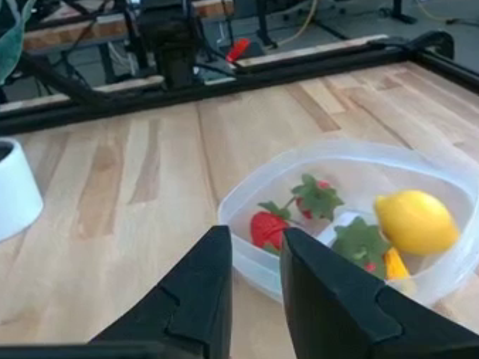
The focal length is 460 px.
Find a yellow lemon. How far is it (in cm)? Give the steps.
Position in the image: (418, 226)
Opposite edges: (406, 190), (427, 254)
Size in the image = sqrt((427 - 406)^2 + (254 - 190)^2) = 67 px
True size: about 4.6 cm
Depth = focal length * true size / size in the image = 460 * 4.6 / 67 = 31.6 cm
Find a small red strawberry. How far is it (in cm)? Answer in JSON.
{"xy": [268, 220], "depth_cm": 34.5}
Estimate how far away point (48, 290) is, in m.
0.37
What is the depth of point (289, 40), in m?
3.64
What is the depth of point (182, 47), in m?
0.69
